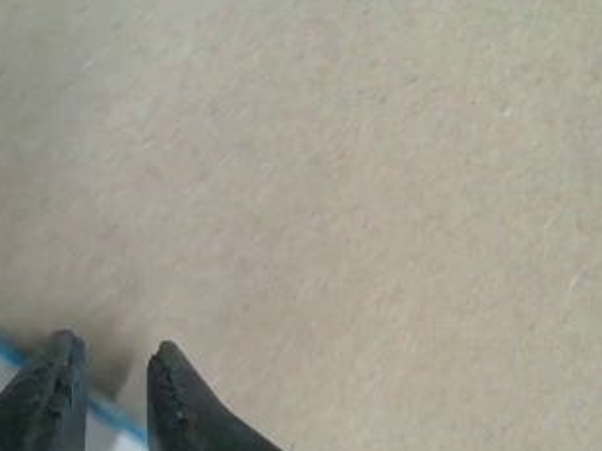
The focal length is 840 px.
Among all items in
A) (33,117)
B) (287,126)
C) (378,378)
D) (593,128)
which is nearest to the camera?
(33,117)

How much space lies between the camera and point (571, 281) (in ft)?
0.706

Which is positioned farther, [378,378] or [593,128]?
[593,128]

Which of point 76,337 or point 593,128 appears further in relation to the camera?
point 593,128

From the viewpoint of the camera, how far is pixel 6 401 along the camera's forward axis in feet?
0.339

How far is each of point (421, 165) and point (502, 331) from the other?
0.048 m

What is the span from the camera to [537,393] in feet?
0.708

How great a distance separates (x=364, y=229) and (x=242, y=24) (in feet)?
0.164

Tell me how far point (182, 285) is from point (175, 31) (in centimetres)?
4.7

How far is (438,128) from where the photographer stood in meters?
0.186

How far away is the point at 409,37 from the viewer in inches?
7.03

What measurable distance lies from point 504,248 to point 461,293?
1.5 cm

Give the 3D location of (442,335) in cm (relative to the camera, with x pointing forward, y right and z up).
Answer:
(19.6, 3.0, -2.5)

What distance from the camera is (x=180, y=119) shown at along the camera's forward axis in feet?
0.506

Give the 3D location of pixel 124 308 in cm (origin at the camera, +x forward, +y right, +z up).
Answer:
(15.5, -3.3, -1.6)

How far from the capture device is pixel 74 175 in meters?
0.145

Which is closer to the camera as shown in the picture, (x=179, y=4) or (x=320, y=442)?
(x=179, y=4)

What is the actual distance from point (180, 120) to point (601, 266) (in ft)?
0.385

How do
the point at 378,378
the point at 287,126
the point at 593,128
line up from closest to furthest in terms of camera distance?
the point at 287,126, the point at 378,378, the point at 593,128

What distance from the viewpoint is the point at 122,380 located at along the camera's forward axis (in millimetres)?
158

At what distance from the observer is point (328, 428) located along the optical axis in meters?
0.185

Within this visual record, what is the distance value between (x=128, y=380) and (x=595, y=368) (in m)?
0.124

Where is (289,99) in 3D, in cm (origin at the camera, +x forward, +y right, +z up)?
(16.6, -0.3, 2.4)
